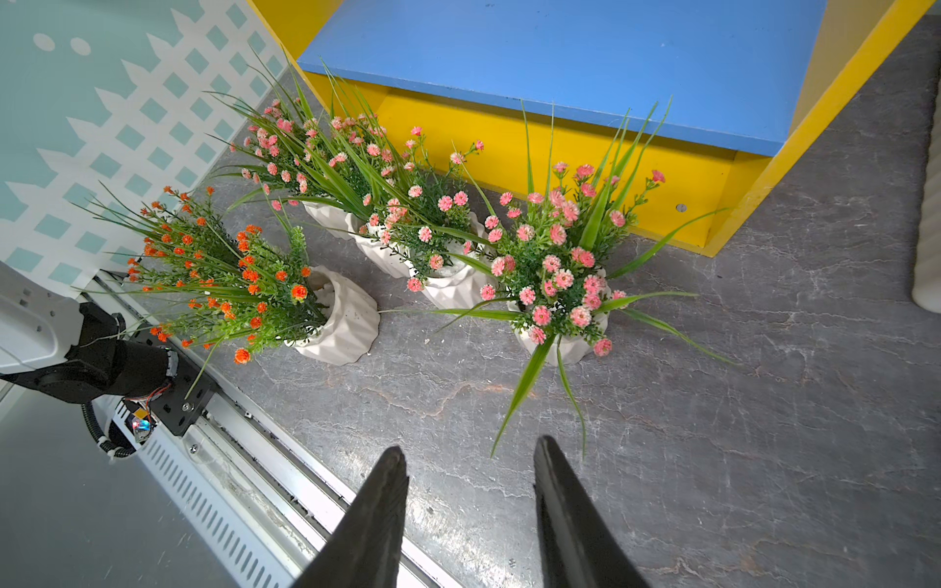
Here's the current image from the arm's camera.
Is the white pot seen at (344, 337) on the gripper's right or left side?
left
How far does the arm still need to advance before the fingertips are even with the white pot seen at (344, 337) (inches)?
8.9
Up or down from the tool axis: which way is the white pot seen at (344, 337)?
down
